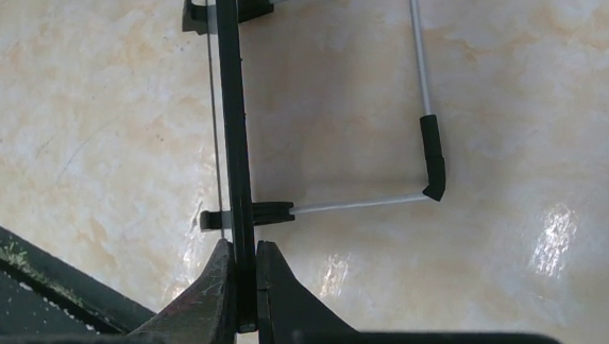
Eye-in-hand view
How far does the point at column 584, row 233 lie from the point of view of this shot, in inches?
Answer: 10.3 in
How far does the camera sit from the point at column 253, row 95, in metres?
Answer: 0.345 m
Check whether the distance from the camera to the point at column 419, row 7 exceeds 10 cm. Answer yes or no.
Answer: yes
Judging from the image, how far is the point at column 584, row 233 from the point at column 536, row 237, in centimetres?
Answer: 2.3 cm
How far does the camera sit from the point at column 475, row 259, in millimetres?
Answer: 281 mm
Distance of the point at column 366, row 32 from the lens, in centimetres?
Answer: 31.5 cm
